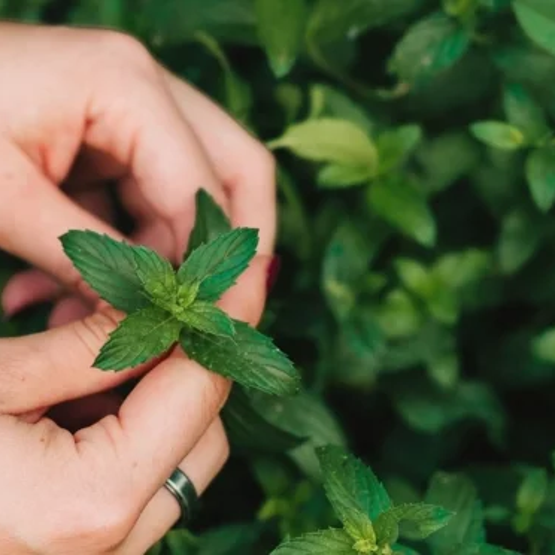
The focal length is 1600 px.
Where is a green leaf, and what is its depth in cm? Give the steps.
Pixel: (243, 358)
Edge pixels: (181, 336), (300, 381)
Size in the image = sqrt((300 - 181)^2 + (381 - 336)^2) = 127 px
True size: about 3.8 cm
Depth = focal length * true size / size in the image = 1600 * 3.8 / 127 = 47.9 cm
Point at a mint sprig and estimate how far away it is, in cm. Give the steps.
Pixel: (181, 300)
Edge pixels: (64, 234), (300, 378)
Size in the image = sqrt((300 - 64)^2 + (378 - 234)^2) = 276 px
True size: about 8.3 cm
Depth = focal length * true size / size in the image = 1600 * 8.3 / 276 = 48.1 cm
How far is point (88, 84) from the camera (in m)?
0.530
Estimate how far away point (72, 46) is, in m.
0.533
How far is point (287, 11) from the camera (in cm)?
56.6
